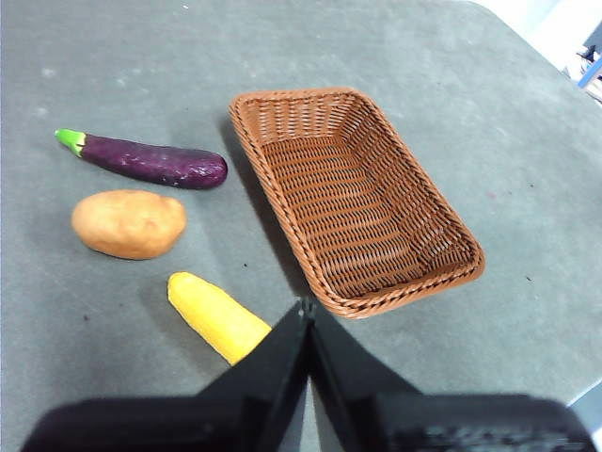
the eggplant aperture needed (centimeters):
4
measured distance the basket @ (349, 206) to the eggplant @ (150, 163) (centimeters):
23
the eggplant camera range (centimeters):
44
